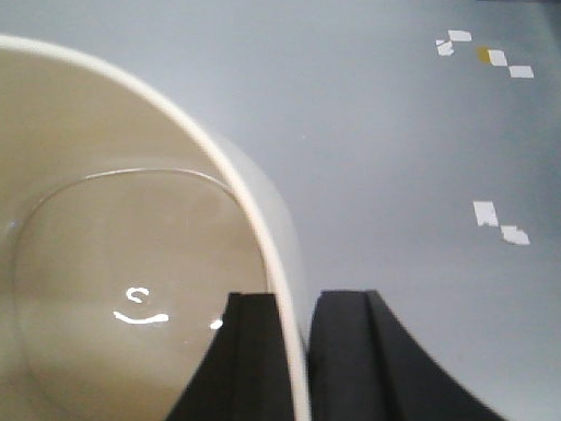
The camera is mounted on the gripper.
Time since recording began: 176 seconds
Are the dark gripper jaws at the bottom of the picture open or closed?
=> Nearly closed, with a narrow gap
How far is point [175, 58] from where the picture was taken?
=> 105.6 centimetres.
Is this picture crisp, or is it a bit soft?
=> A bit soft and blurry
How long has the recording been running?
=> 176 seconds
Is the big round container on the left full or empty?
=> It looks empty
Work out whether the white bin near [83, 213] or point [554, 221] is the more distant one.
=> Point [554, 221].
